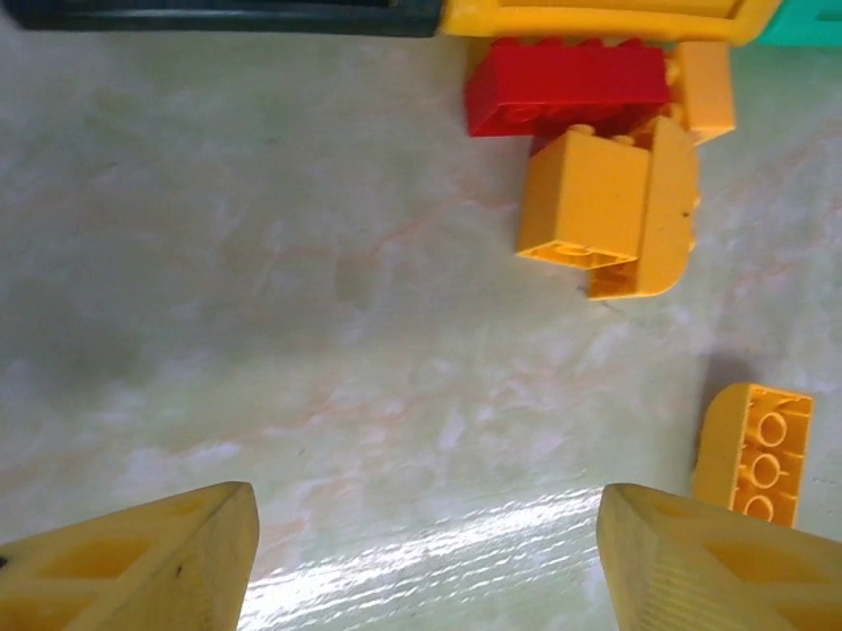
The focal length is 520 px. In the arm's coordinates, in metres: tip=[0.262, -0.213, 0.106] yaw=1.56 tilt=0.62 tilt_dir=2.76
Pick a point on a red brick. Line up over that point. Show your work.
Red brick: at (566, 86)
Spot straight below the gripper: (364, 413)
Offset right in the image ~ 0.061 m
Offset up in the image ~ 0.111 m
Image right, in the arm's axes = (cos(yaw), sin(yaw)) = (cos(1.56), sin(1.56)) = (0.011, 1.000)
Image up, in the arm's axes = (-sin(yaw), cos(yaw)) = (-1.000, 0.011)
Move = offset right * image right + offset up * image up = 0.061 * (0.011, 1.000) + 0.111 * (-1.000, 0.011) = (-0.110, 0.062) m
Goal = tip + move = (0.262, -0.213) + (-0.110, 0.062) = (0.152, -0.151) m
Distance to move = sqrt((-0.110)**2 + 0.062**2) = 0.126 m
Already lined up (within 0.02 m)? 0.126 >= 0.02, so no
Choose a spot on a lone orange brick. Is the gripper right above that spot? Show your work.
Lone orange brick: at (757, 454)
Spot straight below the gripper: (364, 413)
Offset right in the image ~ 0.151 m
Offset up in the image ~ -0.016 m
Image right, in the arm's axes = (cos(yaw), sin(yaw)) = (cos(1.56), sin(1.56)) = (0.011, 1.000)
Image up, in the arm's axes = (-sin(yaw), cos(yaw)) = (-1.000, 0.011)
Move = offset right * image right + offset up * image up = 0.151 * (0.011, 1.000) + (-0.016) * (-1.000, 0.011) = (0.018, 0.151) m
Goal = tip + move = (0.262, -0.213) + (0.018, 0.151) = (0.280, -0.062) m
Distance to move = sqrt(0.018**2 + 0.151**2) = 0.152 m
Lined up (within 0.02 m)? 0.152 >= 0.02, so no
